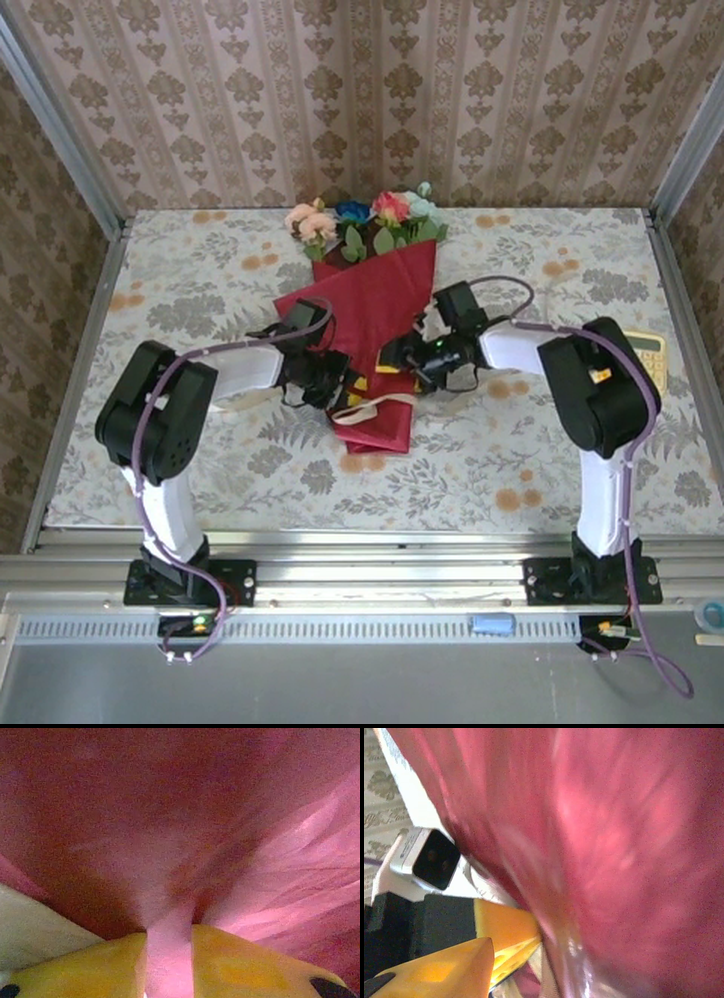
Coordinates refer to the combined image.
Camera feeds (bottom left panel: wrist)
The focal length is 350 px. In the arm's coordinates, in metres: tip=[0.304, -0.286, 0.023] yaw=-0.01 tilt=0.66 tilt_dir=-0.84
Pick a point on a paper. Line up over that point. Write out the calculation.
Paper: pixel (163, 778)
Going straight down, the gripper lands at: (161, 937)
Error right in the image: about 0.005 m
Error up in the image: about 0.053 m
Image right, in the arm's axes = (cos(yaw), sin(yaw)) = (cos(-0.01), sin(-0.01)) = (1.000, -0.010)
Image up, in the arm's axes = (-sin(yaw), cos(yaw)) = (0.010, 1.000)
Move = error right * image right + error up * image up = 0.005 * (1.000, -0.010) + 0.053 * (0.010, 1.000) = (0.006, 0.053) m
Target = tip + move = (0.304, -0.286) + (0.006, 0.053) = (0.310, -0.233) m
Length of the move = sqrt(0.006^2 + 0.053^2) = 0.053 m
Already lined up (within 0.02 m)? 0.053 >= 0.02, so no
